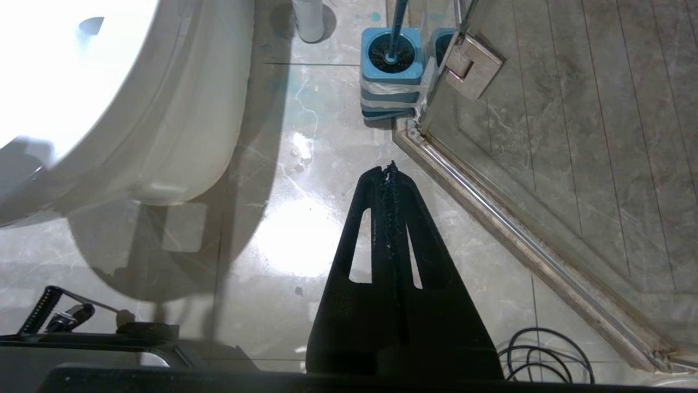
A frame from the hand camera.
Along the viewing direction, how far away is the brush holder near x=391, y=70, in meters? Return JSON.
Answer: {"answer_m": 0.582}
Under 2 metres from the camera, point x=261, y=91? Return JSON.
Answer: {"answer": true}
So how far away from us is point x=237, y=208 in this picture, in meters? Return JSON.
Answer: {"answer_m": 0.680}
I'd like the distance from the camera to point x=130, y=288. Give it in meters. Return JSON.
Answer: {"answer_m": 0.645}
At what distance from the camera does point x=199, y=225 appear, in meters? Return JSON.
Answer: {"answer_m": 0.673}
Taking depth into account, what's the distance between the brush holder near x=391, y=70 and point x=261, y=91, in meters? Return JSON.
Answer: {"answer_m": 0.307}
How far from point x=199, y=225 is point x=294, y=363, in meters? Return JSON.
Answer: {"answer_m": 0.308}
